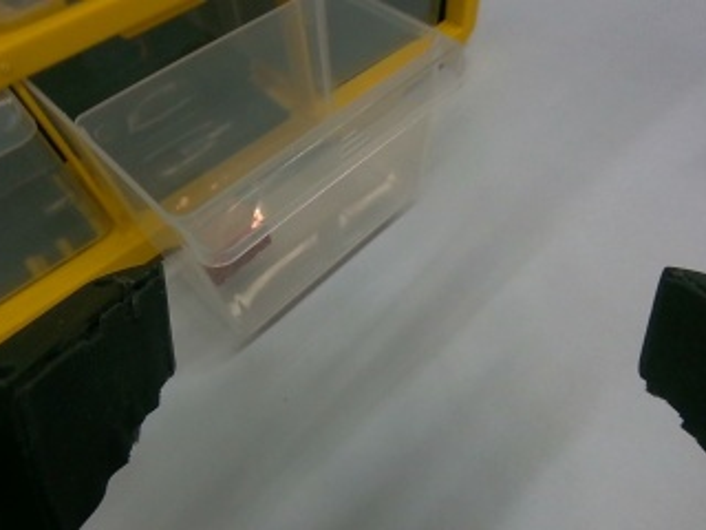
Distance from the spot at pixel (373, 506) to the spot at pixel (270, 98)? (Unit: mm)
197
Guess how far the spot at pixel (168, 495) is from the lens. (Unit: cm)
18.9
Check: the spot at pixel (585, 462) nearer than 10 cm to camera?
no
